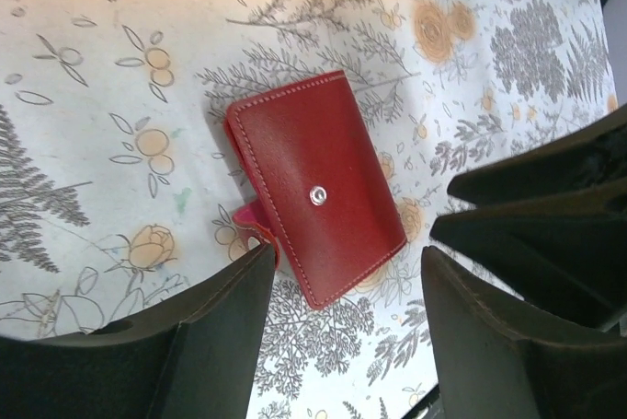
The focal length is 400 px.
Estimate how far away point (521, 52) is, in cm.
37.1
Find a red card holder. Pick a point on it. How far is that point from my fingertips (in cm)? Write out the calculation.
Where the fingertips would meet: pixel (348, 252), depth ≈ 14.9 cm
Red card holder: pixel (324, 207), depth ≈ 19.4 cm
Forward = object depth - fingertip depth = 19.4 - 14.9 = 4.5 cm
Right of the fingertips ≈ -1.3 cm
Down from the fingertips ≈ -1.6 cm
Distance = sqrt(forward^2 + right^2 + down^2) = sqrt(4.5^2 + (-1.3)^2 + (-1.6)^2) = 4.9 cm
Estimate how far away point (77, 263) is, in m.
0.147
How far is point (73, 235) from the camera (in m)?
0.146
